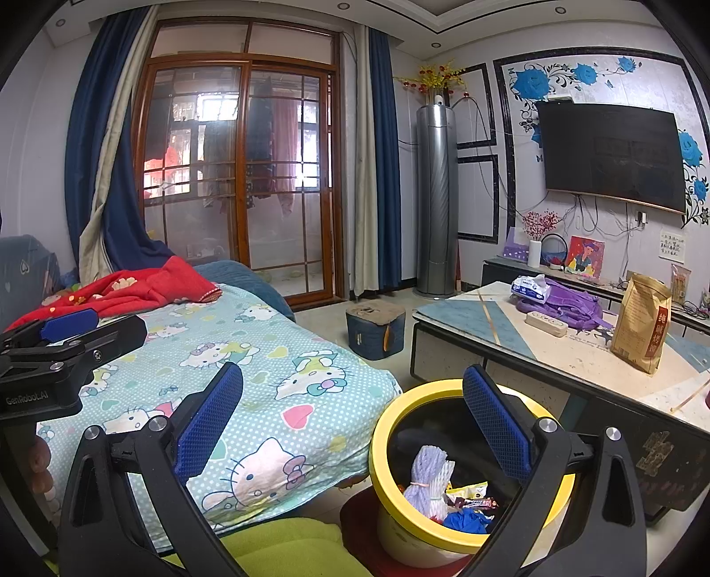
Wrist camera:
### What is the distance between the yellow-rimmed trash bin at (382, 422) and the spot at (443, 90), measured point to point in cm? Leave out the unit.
299.3

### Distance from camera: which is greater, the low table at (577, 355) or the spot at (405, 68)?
spot at (405, 68)

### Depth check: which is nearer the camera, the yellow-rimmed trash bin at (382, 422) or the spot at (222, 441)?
spot at (222, 441)

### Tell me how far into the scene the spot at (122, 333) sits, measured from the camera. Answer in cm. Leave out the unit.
10.1

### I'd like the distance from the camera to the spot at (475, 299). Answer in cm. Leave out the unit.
105.0

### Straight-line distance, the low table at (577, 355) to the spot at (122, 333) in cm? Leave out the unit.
89.0

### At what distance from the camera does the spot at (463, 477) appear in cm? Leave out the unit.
37.9

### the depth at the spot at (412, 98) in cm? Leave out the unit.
221.9

